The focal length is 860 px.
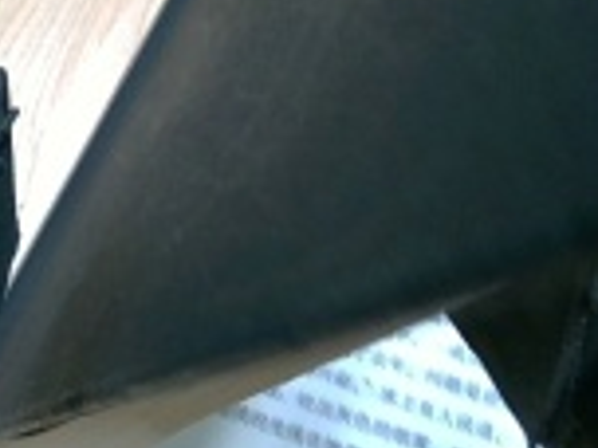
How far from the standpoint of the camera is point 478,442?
181mm

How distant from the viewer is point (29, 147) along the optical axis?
0.695 ft

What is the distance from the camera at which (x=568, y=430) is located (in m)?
0.09

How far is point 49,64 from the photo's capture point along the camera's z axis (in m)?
0.23

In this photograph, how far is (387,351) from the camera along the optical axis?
0.19m

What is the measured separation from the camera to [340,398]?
0.18 m

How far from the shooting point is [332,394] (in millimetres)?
184

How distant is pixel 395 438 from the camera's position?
18.0 cm

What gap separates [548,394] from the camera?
0.09m
